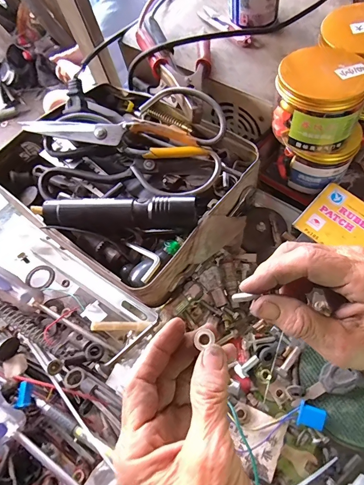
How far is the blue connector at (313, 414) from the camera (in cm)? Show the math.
Edges: (297, 411), (326, 419)
Physical size ≈ 2.6 cm
Apparent size = √((326 − 297)² + (419 − 411)²) = 30 px
Focal length ≈ 310 px
Depth = focal length × physical size / apparent size = 310 × 2.6 / 30 = 26.9 cm
